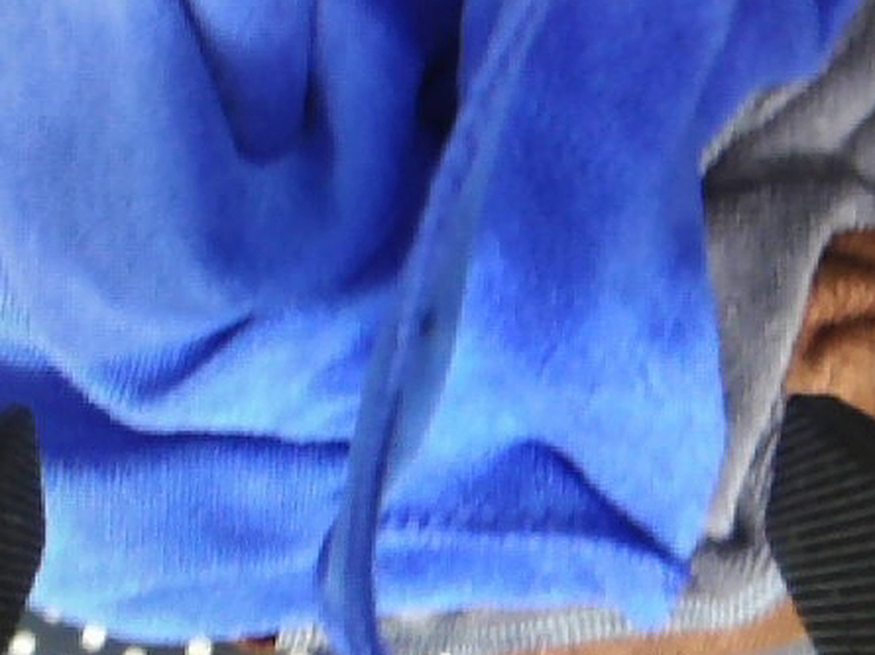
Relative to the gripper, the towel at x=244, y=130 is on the left.
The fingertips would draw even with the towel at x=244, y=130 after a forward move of 3.3cm.
